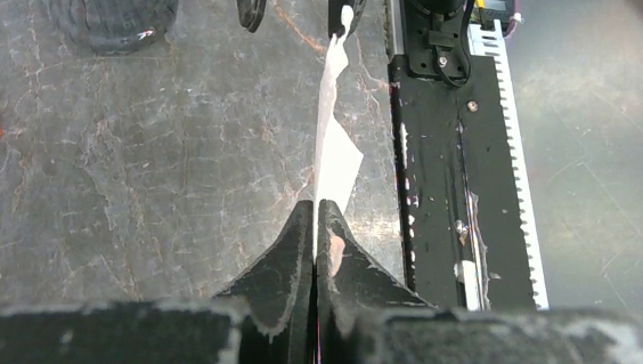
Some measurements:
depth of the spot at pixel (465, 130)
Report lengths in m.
0.488 m.

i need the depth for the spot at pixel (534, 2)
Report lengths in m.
0.558 m.

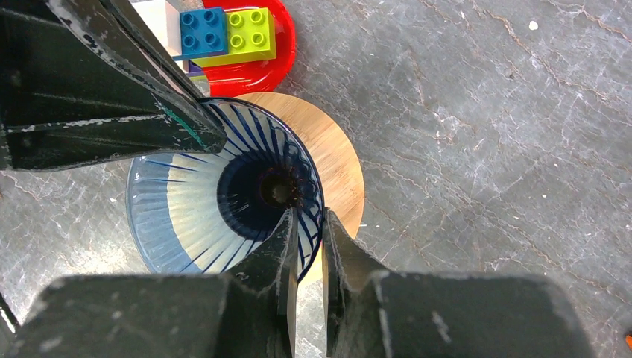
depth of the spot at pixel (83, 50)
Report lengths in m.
0.097 m.

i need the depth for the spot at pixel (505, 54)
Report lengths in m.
0.258 m.

